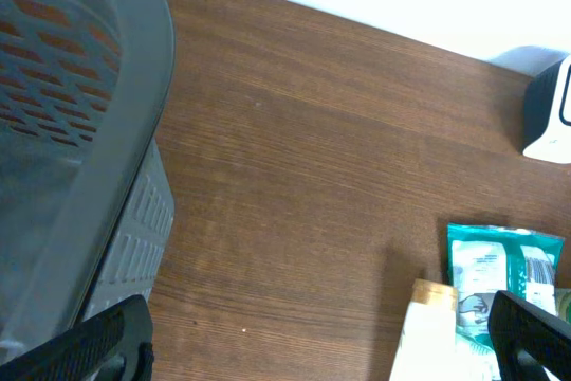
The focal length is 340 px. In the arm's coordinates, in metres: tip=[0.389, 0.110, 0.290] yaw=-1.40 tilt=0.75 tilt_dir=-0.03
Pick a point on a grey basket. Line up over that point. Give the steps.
Grey basket: pixel (57, 159)
Where the gripper would land: (270, 295)
Gap right in the image ≈ -0.226 m
Gap up in the image ≈ 0.130 m
Image right, in the arm's axes = (cos(yaw), sin(yaw)) = (cos(-1.40), sin(-1.40)) = (0.170, -0.985)
Image up, in the arm's axes = (-sin(yaw), cos(yaw)) = (0.985, 0.170)
Move = gap right * image right + gap up * image up = -0.226 * (0.170, -0.985) + 0.130 * (0.985, 0.170) = (0.090, 0.245) m
Goal = tip + move = (0.389, 0.110) + (0.090, 0.245) = (0.479, 0.355) m
Distance to move = sqrt(0.090^2 + 0.245^2) = 0.261 m
Lined up before moving (within 0.02 m)? 0.261 >= 0.02, so no
